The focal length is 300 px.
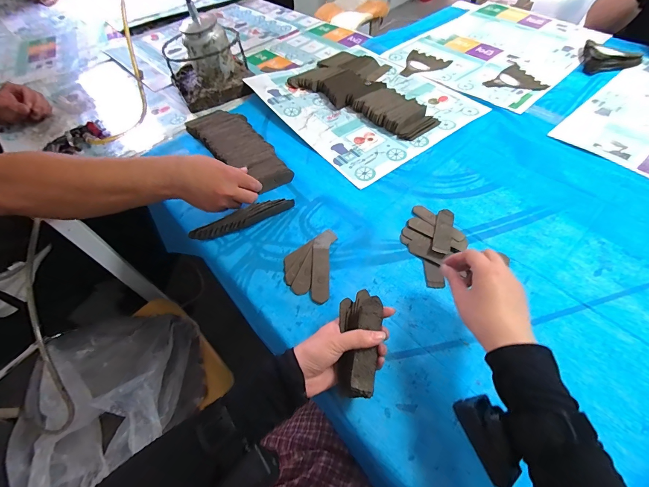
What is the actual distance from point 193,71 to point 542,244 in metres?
0.846

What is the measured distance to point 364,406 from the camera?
353 mm

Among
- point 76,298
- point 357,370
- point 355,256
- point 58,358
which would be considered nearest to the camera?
point 357,370

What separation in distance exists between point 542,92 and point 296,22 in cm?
78.1

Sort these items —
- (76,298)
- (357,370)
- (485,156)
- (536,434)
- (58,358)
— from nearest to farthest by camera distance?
1. (536,434)
2. (357,370)
3. (485,156)
4. (58,358)
5. (76,298)

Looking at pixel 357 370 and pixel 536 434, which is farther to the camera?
pixel 357 370

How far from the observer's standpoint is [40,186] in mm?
428

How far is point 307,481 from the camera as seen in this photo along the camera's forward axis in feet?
1.512

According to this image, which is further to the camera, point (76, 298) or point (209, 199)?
point (76, 298)

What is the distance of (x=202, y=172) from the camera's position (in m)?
0.464

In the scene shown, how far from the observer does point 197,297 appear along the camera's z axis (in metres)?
1.202

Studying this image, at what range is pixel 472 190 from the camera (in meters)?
0.536

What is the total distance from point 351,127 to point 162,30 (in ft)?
2.707

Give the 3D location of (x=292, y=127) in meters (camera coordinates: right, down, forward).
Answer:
(-0.070, -0.255, 0.659)

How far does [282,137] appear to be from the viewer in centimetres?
65.1

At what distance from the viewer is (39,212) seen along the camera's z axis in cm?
43.2

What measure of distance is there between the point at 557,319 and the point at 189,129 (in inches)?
30.11

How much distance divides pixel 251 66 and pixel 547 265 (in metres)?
0.827

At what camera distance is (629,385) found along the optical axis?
0.347 meters

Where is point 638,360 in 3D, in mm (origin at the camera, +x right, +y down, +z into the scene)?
(377, 140, 360)

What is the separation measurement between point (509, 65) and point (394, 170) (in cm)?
49.2

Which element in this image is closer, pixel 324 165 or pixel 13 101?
pixel 324 165

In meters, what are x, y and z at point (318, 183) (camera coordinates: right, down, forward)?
(-0.011, -0.113, 0.570)
